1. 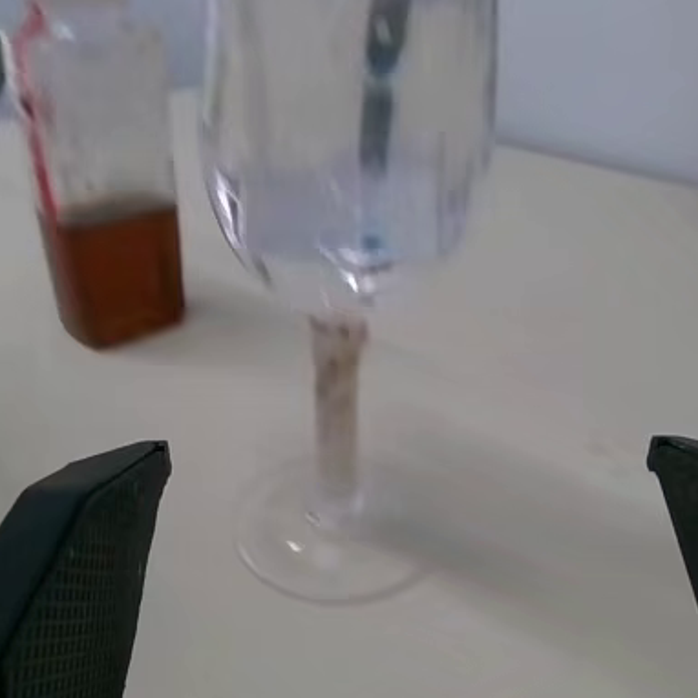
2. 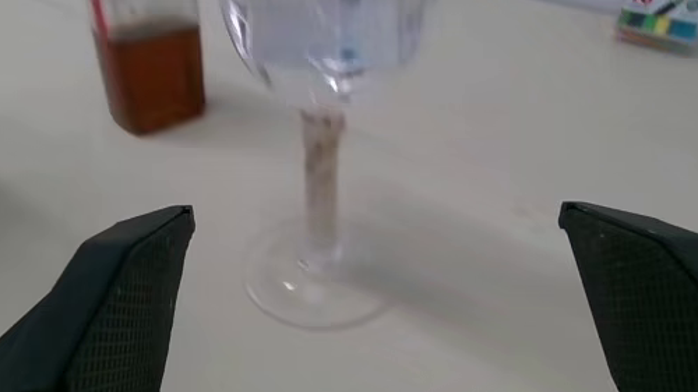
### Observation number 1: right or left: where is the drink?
left

